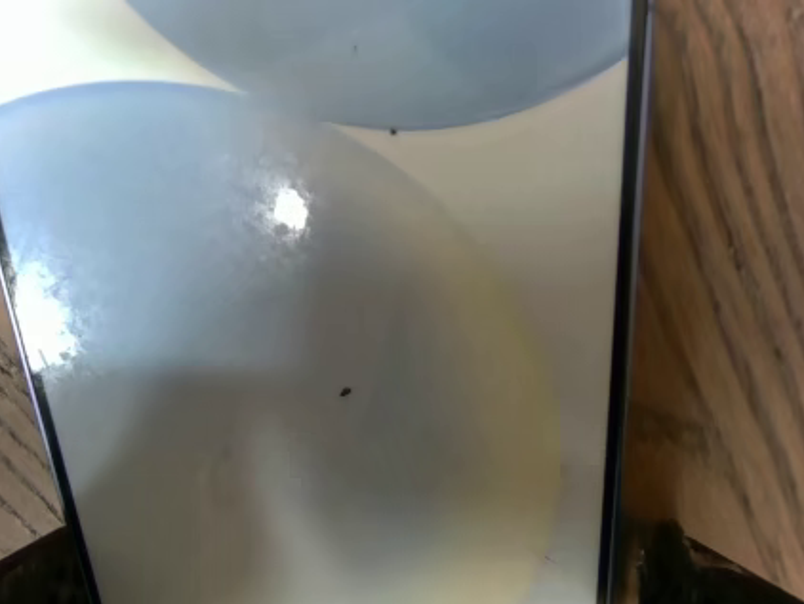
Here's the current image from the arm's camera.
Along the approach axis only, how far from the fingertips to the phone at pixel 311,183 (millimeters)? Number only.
7
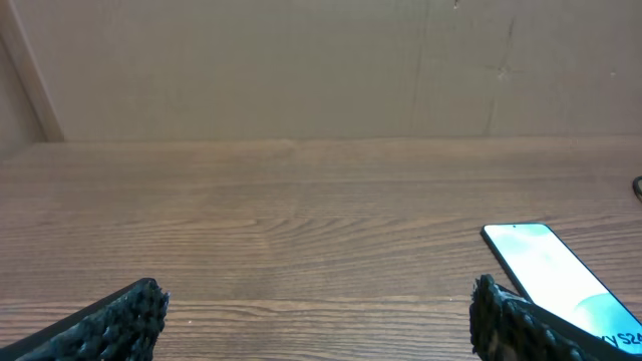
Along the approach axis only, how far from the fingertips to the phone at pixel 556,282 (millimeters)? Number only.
159
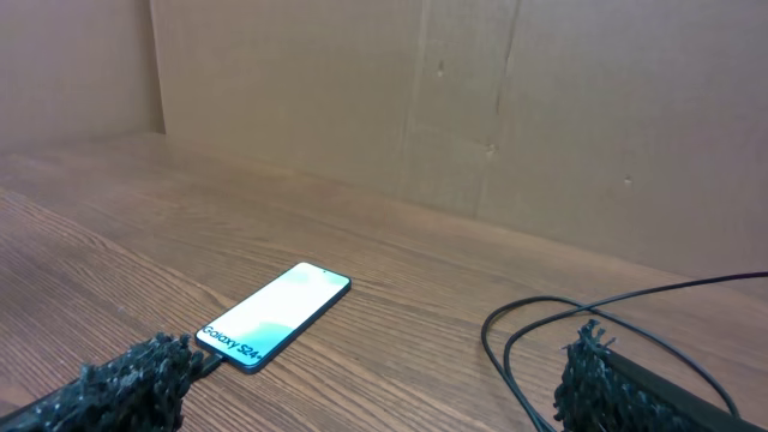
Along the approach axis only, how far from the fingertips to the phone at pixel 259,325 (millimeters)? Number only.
217
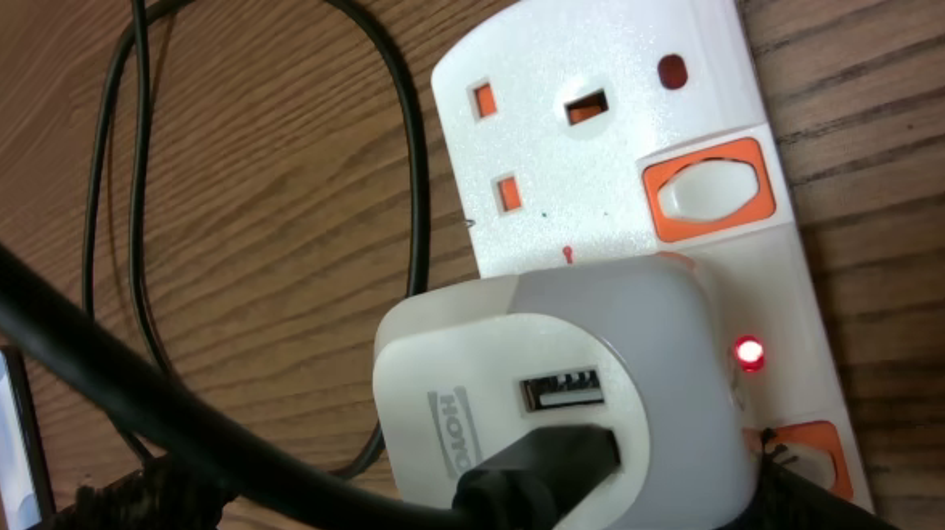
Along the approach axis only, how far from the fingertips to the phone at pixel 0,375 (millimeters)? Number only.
222
